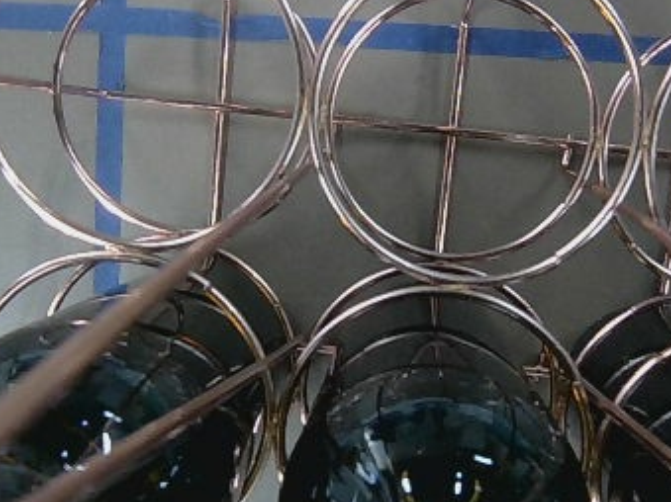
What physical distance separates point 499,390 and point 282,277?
0.550 ft

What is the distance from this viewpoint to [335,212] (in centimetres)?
35.2

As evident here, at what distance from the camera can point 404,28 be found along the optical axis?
346 mm

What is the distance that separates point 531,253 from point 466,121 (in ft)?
0.184

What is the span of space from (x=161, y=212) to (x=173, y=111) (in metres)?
0.039

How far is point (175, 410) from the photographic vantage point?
0.671 feet

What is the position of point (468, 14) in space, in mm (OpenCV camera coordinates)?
(49, -87, 340)

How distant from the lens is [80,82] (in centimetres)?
35.8

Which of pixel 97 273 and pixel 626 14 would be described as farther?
pixel 97 273

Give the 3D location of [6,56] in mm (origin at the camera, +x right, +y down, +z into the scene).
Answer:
(-124, -73, 359)

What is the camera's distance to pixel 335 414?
207 millimetres

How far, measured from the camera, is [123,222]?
359 mm

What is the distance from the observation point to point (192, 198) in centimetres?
35.8

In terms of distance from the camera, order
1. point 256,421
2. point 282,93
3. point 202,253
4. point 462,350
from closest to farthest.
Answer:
point 462,350 < point 256,421 < point 202,253 < point 282,93

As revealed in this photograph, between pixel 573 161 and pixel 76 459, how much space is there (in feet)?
0.742

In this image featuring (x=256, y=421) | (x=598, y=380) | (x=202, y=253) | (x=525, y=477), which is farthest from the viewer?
(x=202, y=253)

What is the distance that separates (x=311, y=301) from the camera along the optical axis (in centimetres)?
35.7

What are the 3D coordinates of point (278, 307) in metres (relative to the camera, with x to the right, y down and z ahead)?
(-0.022, 0.022, 0.352)

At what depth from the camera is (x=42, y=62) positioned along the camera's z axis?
1.177ft

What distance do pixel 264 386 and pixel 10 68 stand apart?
172 millimetres

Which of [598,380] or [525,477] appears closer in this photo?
[525,477]

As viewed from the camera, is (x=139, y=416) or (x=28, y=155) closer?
(x=139, y=416)

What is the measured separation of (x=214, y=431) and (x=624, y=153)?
19.9 centimetres
